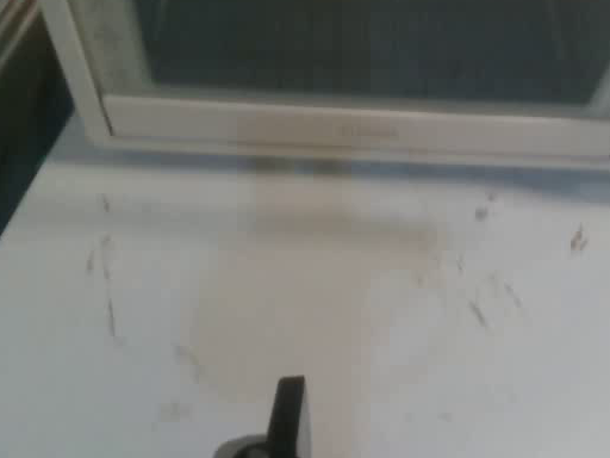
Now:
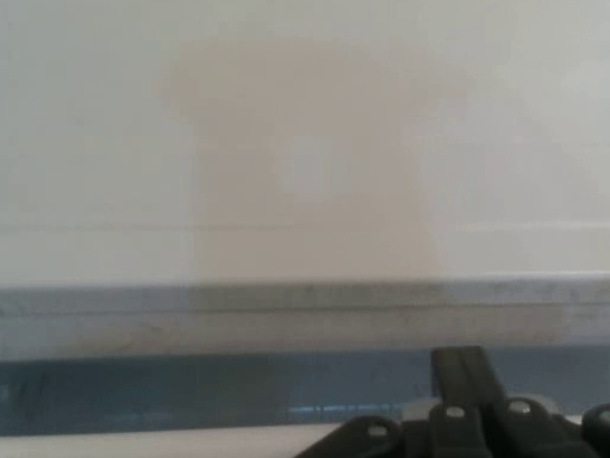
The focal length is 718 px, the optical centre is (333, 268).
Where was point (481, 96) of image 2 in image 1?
out of view
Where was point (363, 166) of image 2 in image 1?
out of view
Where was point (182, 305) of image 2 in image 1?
out of view
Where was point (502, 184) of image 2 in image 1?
out of view
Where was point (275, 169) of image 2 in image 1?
out of view
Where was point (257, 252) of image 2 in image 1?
out of view
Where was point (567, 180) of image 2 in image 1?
out of view
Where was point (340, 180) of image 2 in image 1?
out of view
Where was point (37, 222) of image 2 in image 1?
out of view
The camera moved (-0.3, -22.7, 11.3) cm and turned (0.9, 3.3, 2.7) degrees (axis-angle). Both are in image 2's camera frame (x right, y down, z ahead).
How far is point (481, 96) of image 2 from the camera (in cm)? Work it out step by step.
Same point in image 1: out of view, so can't triangulate
Depth ≈ 25.4 cm
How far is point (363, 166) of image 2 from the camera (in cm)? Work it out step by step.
Same point in image 1: out of view, so can't triangulate
Depth ≈ 23.5 cm
